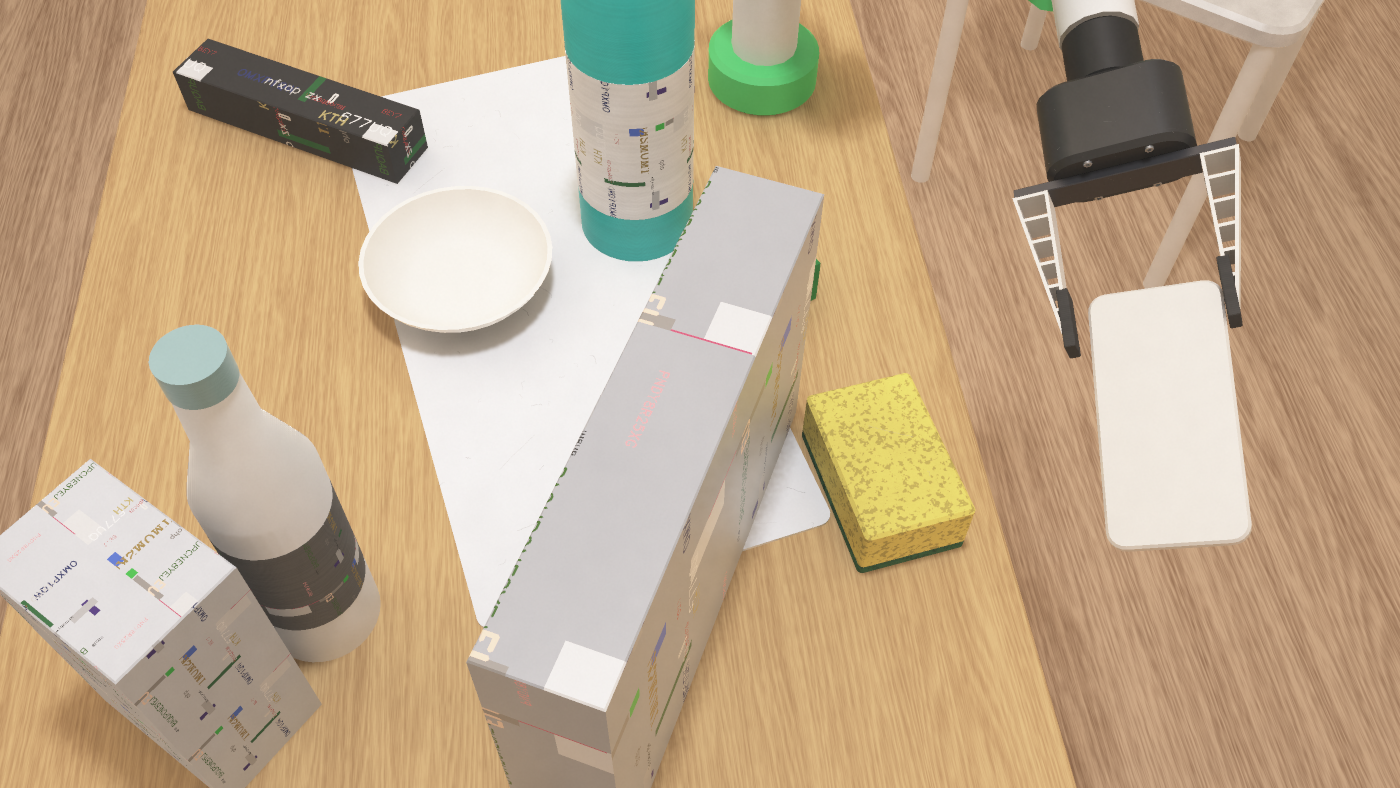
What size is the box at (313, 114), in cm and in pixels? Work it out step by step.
Actual size: about 18.6 cm
Edges: (177, 67), (423, 152)
Size in the image = sqrt((423 - 177)^2 + (152 - 67)^2) = 260 px
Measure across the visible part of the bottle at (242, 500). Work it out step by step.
Actual size: about 5.8 cm
Edges: (199, 522), (321, 461)
Size in the image = sqrt((321 - 199)^2 + (522 - 461)^2) = 136 px
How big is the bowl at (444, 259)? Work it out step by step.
Actual size: about 12.2 cm
Edges: (359, 259), (551, 259)
Size in the image = 551 - 359 = 192 px
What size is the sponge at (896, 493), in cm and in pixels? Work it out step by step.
Actual size: about 10.5 cm
Edges: (852, 385), (922, 556)
Size in the image = sqrt((922 - 852)^2 + (556 - 385)^2) = 185 px
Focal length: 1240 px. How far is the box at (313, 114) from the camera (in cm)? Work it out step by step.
Distance from the camera = focal length * actual size / size in the image = 1240 * 18.6 / 260 = 88.7 cm
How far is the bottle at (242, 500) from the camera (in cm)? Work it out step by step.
Distance from the camera = focal length * actual size / size in the image = 1240 * 5.8 / 136 = 52.9 cm
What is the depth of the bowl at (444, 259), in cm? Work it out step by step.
Distance from the camera = focal length * actual size / size in the image = 1240 * 12.2 / 192 = 78.8 cm
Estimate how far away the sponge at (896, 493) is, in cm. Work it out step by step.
Distance from the camera = focal length * actual size / size in the image = 1240 * 10.5 / 185 = 70.4 cm
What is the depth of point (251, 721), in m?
0.59
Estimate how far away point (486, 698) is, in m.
0.49
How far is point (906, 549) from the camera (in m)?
0.69
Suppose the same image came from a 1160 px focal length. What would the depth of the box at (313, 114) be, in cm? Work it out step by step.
Distance from the camera = focal length * actual size / size in the image = 1160 * 18.6 / 260 = 83.0 cm
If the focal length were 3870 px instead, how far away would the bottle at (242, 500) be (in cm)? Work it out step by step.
Distance from the camera = focal length * actual size / size in the image = 3870 * 5.8 / 136 = 165.0 cm
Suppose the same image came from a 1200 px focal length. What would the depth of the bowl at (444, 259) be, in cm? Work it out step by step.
Distance from the camera = focal length * actual size / size in the image = 1200 * 12.2 / 192 = 76.2 cm
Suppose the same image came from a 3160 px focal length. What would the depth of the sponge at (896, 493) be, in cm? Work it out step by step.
Distance from the camera = focal length * actual size / size in the image = 3160 * 10.5 / 185 = 179.4 cm
